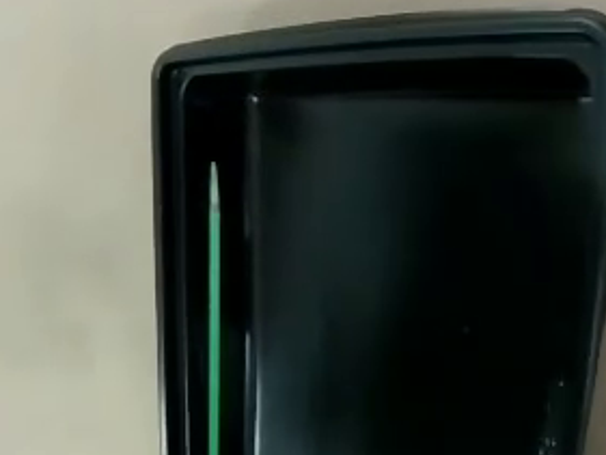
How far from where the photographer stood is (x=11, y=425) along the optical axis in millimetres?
374

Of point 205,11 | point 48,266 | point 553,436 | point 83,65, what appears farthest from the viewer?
point 48,266

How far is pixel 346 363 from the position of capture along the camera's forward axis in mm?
224

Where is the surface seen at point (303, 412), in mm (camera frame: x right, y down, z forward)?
(1, 57, 236)

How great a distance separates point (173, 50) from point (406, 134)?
0.234 feet

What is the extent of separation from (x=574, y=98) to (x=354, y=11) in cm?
7.2

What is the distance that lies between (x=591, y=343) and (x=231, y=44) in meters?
0.120

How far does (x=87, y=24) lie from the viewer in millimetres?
299

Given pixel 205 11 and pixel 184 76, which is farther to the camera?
pixel 205 11

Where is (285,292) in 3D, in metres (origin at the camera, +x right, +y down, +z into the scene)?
(-0.005, 0.020, 0.238)

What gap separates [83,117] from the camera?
305 mm

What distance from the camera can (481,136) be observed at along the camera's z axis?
19.0cm

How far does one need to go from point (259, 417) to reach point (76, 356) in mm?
115

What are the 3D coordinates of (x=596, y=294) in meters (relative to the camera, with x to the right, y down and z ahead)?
(0.057, 0.012, 0.142)

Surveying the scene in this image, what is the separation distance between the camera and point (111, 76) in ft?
0.956

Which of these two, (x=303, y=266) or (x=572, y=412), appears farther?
(x=303, y=266)

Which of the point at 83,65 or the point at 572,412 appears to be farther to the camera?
the point at 83,65

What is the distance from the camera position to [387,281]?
0.213m

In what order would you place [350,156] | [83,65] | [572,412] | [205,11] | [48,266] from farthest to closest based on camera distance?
[48,266] → [83,65] → [205,11] → [350,156] → [572,412]

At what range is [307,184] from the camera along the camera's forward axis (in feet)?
0.751

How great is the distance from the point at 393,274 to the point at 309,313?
0.033 metres

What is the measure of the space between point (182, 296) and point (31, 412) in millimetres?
174

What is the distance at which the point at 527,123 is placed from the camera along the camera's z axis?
0.593ft
